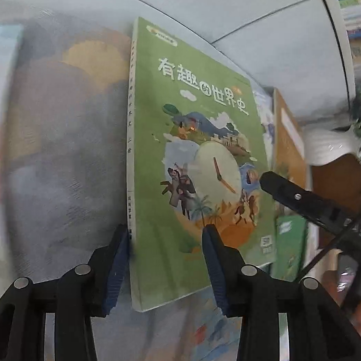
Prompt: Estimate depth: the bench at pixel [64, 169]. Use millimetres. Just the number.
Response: 106

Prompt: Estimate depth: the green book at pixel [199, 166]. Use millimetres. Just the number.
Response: 164

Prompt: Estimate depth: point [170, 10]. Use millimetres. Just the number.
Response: 176

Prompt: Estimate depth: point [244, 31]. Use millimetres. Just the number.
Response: 211

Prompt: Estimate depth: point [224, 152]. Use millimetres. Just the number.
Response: 189

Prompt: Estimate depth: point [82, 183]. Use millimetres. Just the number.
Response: 114

